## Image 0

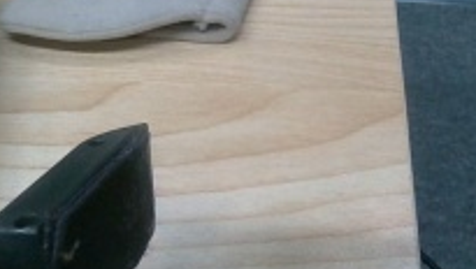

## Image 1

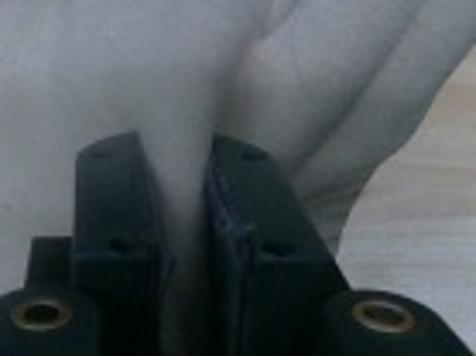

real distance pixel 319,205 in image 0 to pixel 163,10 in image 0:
3.7 in
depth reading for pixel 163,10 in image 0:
7.3 in
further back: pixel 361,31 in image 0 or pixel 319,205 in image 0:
Pixel 361,31 in image 0
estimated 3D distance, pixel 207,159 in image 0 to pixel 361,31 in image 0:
3.1 in
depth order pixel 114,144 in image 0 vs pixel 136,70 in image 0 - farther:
Pixel 136,70 in image 0
